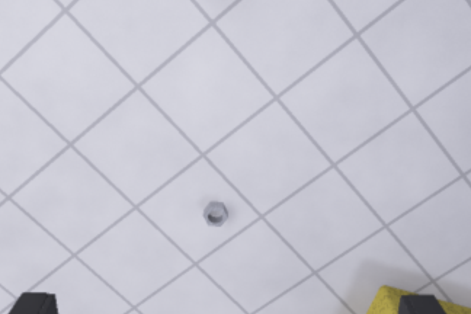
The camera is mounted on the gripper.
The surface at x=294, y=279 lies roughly 15.7 cm from the fingertips.
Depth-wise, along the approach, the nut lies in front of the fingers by 11.7 cm.
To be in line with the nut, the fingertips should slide 0.8 cm to the left.
